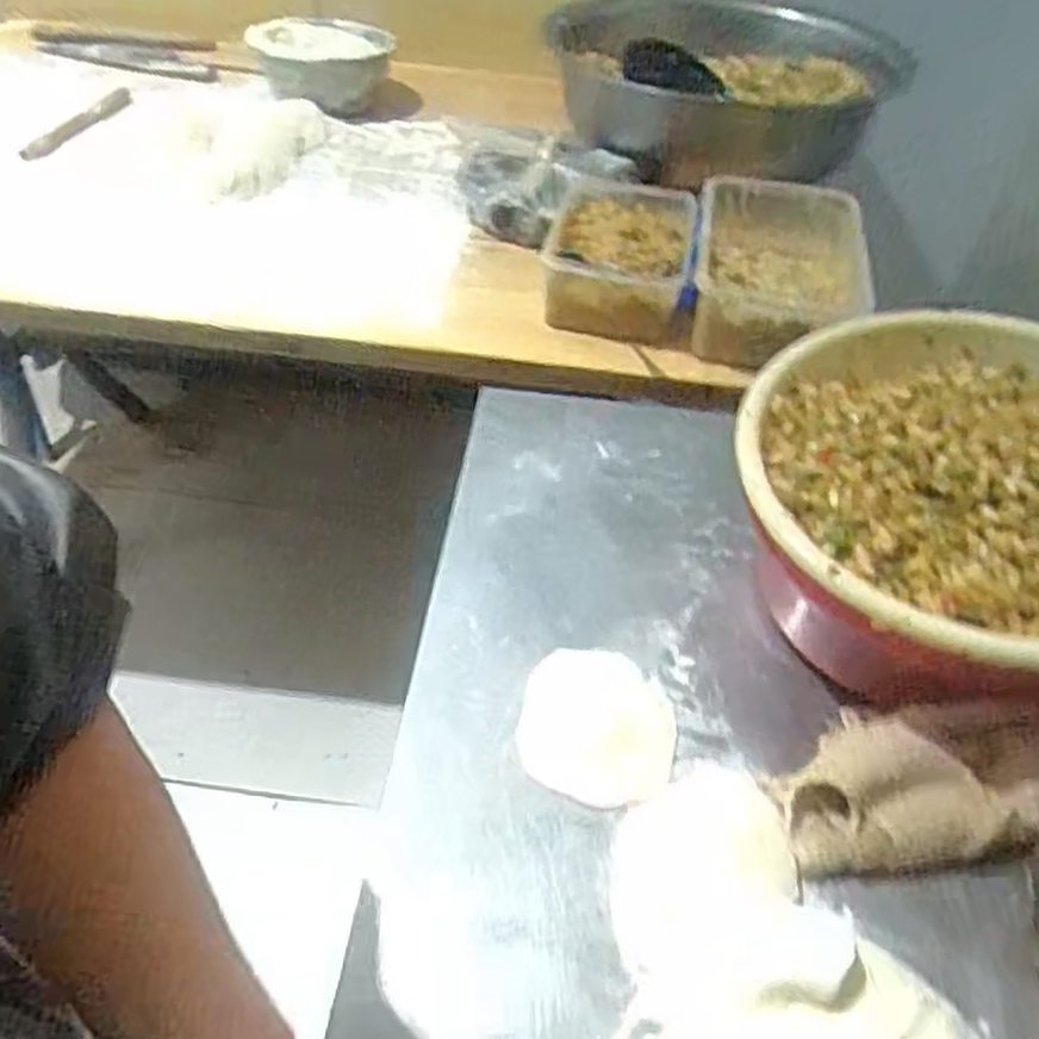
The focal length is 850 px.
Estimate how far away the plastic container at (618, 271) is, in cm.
97.2
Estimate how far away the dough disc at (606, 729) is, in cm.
52.1
